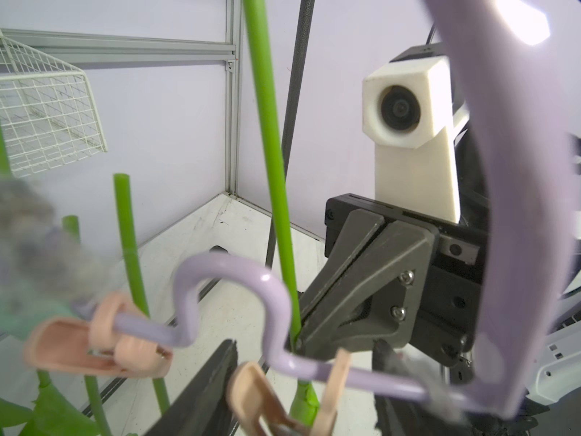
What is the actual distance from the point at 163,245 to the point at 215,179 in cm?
26.7

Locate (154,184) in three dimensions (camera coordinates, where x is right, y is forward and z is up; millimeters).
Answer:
(-323, 609, 76)

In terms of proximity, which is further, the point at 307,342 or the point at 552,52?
the point at 552,52

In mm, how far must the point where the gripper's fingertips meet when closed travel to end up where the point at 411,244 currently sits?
66

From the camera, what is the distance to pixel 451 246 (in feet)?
0.42

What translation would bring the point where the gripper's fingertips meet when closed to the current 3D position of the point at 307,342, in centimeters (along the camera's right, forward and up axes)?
(0.0, 0.1, 0.4)

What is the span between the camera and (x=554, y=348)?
0.31m

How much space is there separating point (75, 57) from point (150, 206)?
0.32m

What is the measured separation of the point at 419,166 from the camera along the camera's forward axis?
126mm

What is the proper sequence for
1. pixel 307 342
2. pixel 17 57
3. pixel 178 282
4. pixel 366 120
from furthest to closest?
pixel 17 57
pixel 366 120
pixel 307 342
pixel 178 282

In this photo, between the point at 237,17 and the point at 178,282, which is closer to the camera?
the point at 178,282

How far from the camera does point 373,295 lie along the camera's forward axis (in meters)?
0.14

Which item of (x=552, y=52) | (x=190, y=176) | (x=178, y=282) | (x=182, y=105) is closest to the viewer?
(x=178, y=282)

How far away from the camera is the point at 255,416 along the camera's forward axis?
0.08m

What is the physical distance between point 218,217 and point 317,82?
1.447 feet

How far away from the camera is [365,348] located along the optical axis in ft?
0.40

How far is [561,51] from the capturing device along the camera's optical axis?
379 millimetres

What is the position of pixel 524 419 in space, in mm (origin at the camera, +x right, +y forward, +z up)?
(334, 327, -268)

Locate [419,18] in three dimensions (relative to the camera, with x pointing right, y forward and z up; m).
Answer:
(0.249, 0.447, 0.358)

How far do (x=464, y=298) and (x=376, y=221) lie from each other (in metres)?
0.06

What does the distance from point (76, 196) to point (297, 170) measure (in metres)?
0.49

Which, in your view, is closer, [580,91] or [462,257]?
[462,257]

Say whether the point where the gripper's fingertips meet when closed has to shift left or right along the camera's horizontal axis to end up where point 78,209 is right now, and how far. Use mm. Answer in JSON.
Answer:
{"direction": "left", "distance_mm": 398}

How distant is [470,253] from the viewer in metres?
0.12

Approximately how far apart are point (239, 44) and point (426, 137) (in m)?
0.68

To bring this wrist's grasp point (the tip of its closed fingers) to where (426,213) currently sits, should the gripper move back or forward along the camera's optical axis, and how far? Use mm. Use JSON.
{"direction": "forward", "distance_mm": 45}

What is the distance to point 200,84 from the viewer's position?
61.1cm
